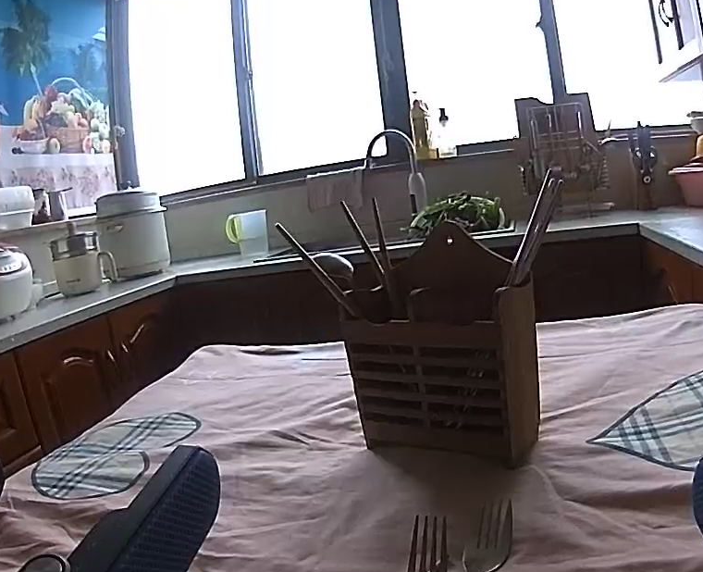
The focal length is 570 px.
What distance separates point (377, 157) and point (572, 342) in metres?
1.611

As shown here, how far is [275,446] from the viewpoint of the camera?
0.506 m

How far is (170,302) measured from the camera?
177.3 cm

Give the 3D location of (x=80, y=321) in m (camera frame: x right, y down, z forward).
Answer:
(-0.714, 0.091, 1.367)

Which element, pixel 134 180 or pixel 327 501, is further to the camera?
pixel 134 180

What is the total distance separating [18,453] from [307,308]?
91.8cm

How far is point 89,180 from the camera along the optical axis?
2353 millimetres

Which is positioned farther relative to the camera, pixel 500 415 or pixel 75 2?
pixel 75 2

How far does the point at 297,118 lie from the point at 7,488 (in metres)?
2.139

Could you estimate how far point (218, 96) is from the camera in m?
2.460

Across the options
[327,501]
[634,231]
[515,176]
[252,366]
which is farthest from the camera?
[515,176]

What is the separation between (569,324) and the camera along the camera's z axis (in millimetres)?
735

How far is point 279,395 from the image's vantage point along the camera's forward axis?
0.650 m

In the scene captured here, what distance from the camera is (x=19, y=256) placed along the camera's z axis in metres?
1.379

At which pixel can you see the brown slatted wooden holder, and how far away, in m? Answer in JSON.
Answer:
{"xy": [446, 381], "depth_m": 0.424}

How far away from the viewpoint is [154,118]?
101.17 inches

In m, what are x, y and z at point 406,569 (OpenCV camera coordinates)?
(0.027, 0.165, 0.303)

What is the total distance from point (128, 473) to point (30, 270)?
1.160 metres
